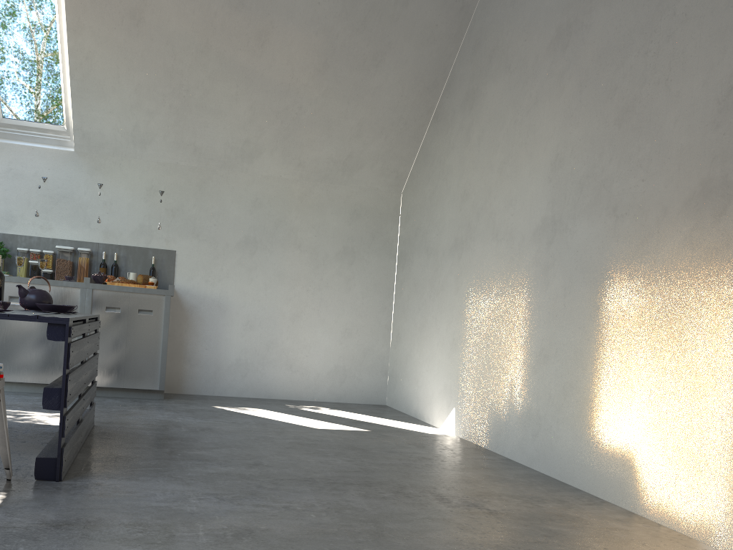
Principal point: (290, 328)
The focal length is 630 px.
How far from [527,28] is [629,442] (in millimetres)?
3100

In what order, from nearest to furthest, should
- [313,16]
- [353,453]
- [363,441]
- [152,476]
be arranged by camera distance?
[152,476], [353,453], [363,441], [313,16]

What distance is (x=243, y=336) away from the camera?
662 centimetres

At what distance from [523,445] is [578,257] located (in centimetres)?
134

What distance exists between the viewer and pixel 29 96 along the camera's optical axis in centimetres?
594

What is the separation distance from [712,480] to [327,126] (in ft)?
15.0

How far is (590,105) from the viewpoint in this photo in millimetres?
3875

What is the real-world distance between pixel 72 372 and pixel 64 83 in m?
3.80

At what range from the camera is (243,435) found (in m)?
4.55

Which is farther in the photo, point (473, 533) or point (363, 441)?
point (363, 441)

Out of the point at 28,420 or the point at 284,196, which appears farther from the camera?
the point at 284,196

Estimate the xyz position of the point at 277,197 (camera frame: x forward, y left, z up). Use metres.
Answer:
(6.65, 0.11, 1.39)

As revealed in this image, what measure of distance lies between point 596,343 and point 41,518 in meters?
3.11

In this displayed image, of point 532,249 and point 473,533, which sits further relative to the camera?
point 532,249

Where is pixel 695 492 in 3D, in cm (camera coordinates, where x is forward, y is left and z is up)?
(295, -190, -77)

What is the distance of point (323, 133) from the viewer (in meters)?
6.29

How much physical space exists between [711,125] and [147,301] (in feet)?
14.7

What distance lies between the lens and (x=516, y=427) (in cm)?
444

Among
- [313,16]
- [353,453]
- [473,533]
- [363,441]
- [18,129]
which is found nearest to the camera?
[473,533]

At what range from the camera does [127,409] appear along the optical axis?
207 inches

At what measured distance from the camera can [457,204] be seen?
557cm

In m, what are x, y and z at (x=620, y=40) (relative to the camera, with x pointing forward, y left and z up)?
(3.65, -1.95, 1.68)

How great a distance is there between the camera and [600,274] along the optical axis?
369 cm
